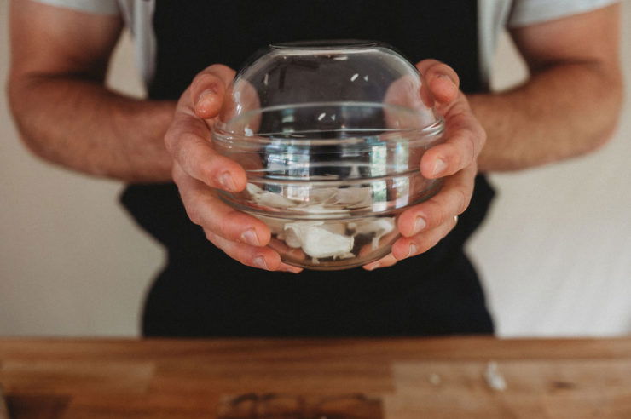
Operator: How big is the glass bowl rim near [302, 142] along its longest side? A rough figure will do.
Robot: 150 mm
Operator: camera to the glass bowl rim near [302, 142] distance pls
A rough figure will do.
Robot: 503 mm
